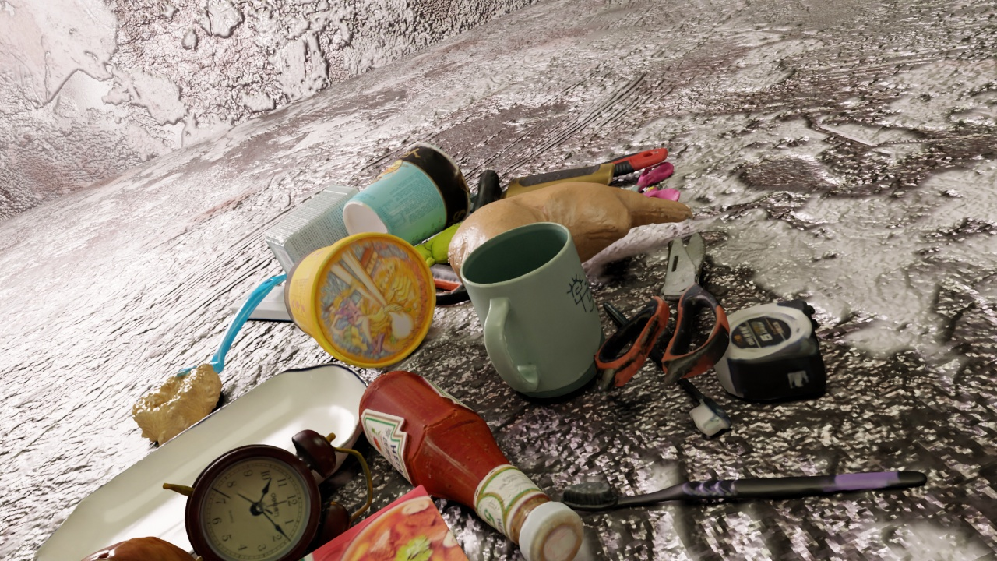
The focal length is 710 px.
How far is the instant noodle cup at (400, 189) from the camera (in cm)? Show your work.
Endpoints: (349, 234), (445, 152)
Actual size ~ 14.5 cm
Size in the image = sqrt((445 - 349)**2 + (234 - 152)**2) = 126 px
Depth = focal length * actual size / size in the image = 710 * 14.5 / 126 = 81.7 cm
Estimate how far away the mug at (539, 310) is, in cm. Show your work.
Endpoints: (507, 230), (566, 394)
Actual size ~ 12.3 cm
Size in the image = sqrt((566 - 507)**2 + (394 - 230)**2) = 174 px
Depth = focal length * actual size / size in the image = 710 * 12.3 / 174 = 50.2 cm
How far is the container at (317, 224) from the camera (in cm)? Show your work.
Endpoints: (269, 247), (358, 191)
Actual size ~ 12.8 cm
Size in the image = sqrt((358 - 269)**2 + (247 - 191)**2) = 105 px
Depth = focal length * actual size / size in the image = 710 * 12.8 / 105 = 86.6 cm
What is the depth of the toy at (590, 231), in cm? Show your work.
Endpoints: (452, 235), (692, 212)
Actual size ~ 21.6 cm
Size in the image = sqrt((692 - 452)**2 + (235 - 212)**2) = 241 px
Depth = focal length * actual size / size in the image = 710 * 21.6 / 241 = 63.6 cm
